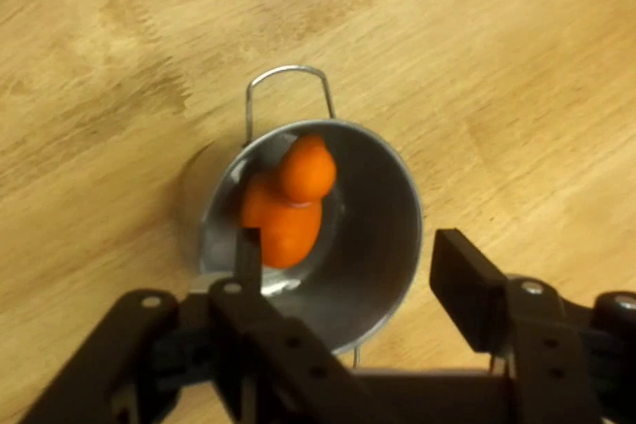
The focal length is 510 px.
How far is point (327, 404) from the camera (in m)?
0.077
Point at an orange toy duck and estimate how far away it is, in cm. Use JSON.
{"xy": [285, 192], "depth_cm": 20.6}
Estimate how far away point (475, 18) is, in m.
0.275
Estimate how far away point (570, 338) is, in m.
0.096
